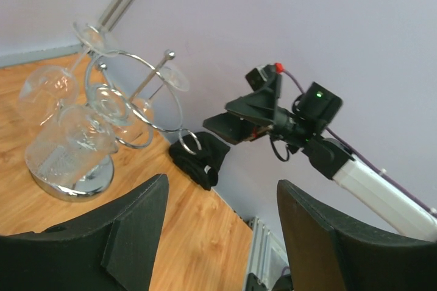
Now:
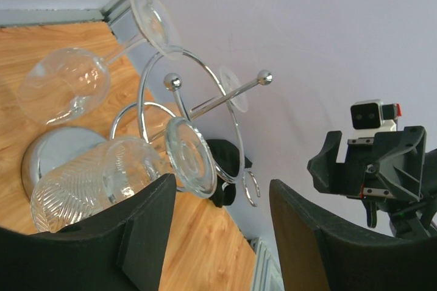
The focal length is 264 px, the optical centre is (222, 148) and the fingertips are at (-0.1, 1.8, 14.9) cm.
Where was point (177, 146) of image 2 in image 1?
[100, 100]
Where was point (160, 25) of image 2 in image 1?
[99, 37]
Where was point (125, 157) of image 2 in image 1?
[75, 115]
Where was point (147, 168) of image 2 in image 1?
[89, 120]
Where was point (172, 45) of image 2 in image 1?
[111, 49]
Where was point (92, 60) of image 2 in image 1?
[60, 71]
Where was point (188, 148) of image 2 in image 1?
[108, 102]
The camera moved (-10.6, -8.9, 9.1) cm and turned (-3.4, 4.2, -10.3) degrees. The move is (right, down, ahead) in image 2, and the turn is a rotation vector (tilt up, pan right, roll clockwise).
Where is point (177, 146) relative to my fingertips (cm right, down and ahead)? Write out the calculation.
Match in image 1: (100, 100)
Lens distortion: small
Without the rotation = (100, 100) rotated by (3.4, -4.2, 10.3) degrees = (86, 58)
Disparity in x = 86 - 177 = -91 px
Pixels from centre = 86 - 222 = -136 px
Depth = (focal length × move right - pixels from centre × move ahead) / disparity = (264 × (-10.6) - (-136) × 9.1) / (-91) = (-2798.4 - (-1237.6)) / (-91) = -1560.8 / (-91) = 17.2 cm
Right of the camera = (x - centre x) × depth / focal length = (177 - 222) × 17.2 / 264 = -2.9 cm
Down from the camera = (y - centre y) × depth / focal length = (146 - 148) × 17.2 / 264 = -0.1 cm
Offset = (right, down, depth) - fingertips = (-2.9, -0.1, 17.2) - (-0.1, 1.8, 14.9) = (-2.8, -1.9, 2.3) cm
Would the fingertips close on that exact spot? no
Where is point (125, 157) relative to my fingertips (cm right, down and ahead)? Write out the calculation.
Match in image 1: (75, 115)
Lens distortion: small
Without the rotation = (75, 115) rotated by (3.4, -4.2, 10.3) degrees = (57, 68)
Disparity in y = 68 - 157 = -89 px
Pixels from centre = 68 - 148 = -80 px
Depth = (focal length × move down - pixels from centre × move ahead) / disparity = (264 × (-8.9) - (-80) × 9.1) / (-89) = (-2349.6 - (-728)) / (-89) = -1621.6 / (-89) = 18.2 cm
Right of the camera = (x - centre x) × depth / focal length = (125 - 222) × 18.2 / 264 = -6.7 cm
Down from the camera = (y - centre y) × depth / focal length = (157 - 148) × 18.2 / 264 = 0.6 cm
Offset = (right, down, depth) - fingertips = (-6.7, 0.6, 18.2) - (-0.1, 1.8, 14.9) = (-6.6, -1.2, 3.3) cm
Would the fingertips close on that exact spot? no
